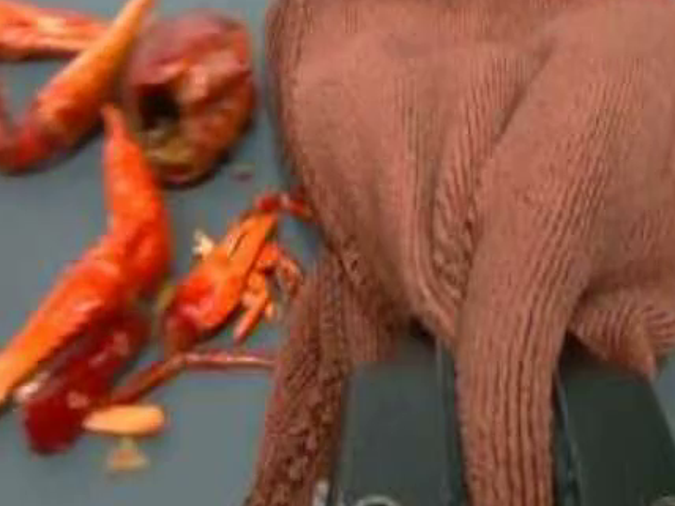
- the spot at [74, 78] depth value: 8 inches
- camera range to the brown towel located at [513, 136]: 5 inches
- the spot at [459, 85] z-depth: 6 inches
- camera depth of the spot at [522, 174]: 5 inches
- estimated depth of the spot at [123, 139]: 8 inches
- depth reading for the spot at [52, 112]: 8 inches
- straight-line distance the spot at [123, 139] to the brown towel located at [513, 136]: 4 inches
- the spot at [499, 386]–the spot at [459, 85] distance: 2 inches
